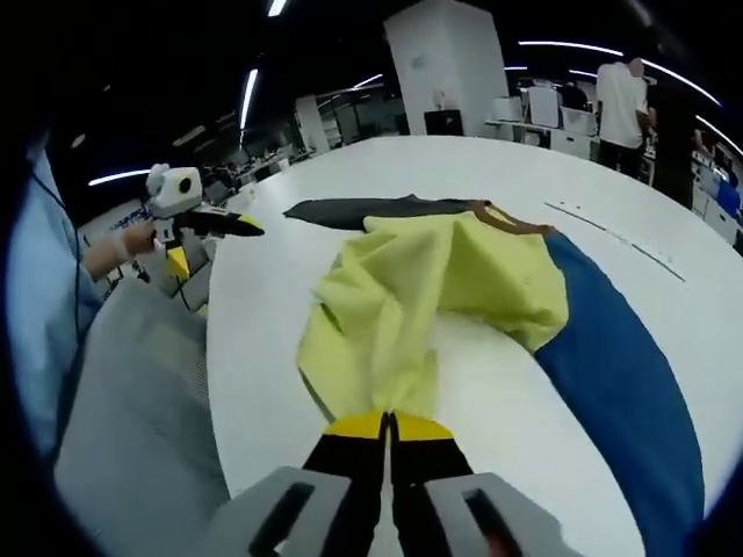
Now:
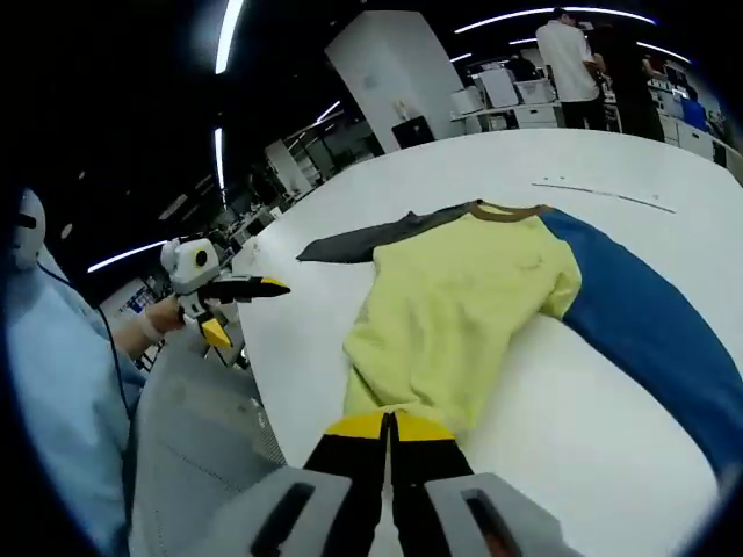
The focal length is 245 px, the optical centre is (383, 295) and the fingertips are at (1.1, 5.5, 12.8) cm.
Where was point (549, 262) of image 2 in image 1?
[538, 287]
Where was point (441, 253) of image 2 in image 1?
[429, 243]
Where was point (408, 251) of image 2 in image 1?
[397, 230]
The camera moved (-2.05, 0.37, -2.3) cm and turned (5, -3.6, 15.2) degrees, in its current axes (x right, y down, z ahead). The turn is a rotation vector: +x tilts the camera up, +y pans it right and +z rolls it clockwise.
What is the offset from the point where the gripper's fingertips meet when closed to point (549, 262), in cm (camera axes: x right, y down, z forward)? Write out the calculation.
Match in image 1: (538, 287)
Lens distortion: too large to triangulate
Depth ≈ 21.2 cm
Right of the camera ≈ 17.3 cm
Down from the camera ≈ -3.5 cm
From the fingertips = (right, down, depth) - fingertips = (17.3, -3.5, 21.2) - (1.1, 5.5, 12.8) = (16.2, -9.0, 8.4) cm
Would the fingertips close on that exact spot? no
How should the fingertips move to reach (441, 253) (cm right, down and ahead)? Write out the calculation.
Match in image 1: (429, 243)
Lens distortion: too large to triangulate
Depth ≈ 31.9 cm
Right of the camera ≈ 7.8 cm
Down from the camera ≈ -5.7 cm
From the fingertips = (right, down, depth) - fingertips = (7.8, -5.7, 31.9) - (1.1, 5.5, 12.8) = (6.7, -11.2, 19.1) cm
Would the fingertips close on that exact spot? no
